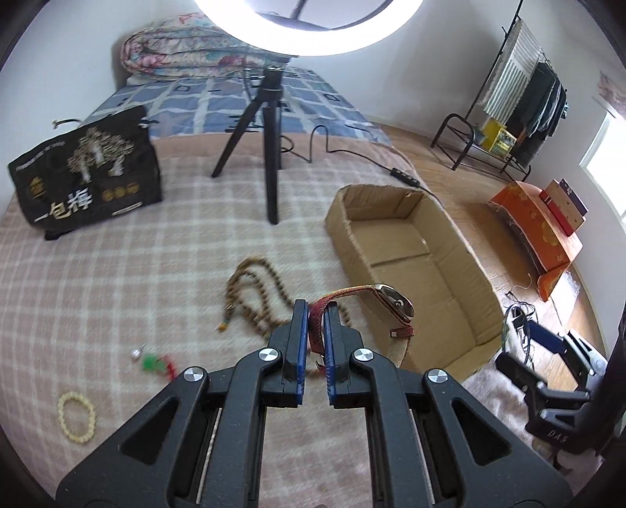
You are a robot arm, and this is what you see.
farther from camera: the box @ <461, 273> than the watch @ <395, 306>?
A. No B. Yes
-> B
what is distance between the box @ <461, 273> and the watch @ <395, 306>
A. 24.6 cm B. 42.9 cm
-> A
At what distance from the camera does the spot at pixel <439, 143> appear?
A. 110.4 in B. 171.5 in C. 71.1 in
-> C
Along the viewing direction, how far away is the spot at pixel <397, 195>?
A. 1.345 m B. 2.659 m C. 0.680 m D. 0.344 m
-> D
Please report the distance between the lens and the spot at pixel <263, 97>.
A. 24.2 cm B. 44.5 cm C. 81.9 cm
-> A
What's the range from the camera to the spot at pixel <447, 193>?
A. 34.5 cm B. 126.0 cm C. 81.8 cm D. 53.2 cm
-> B
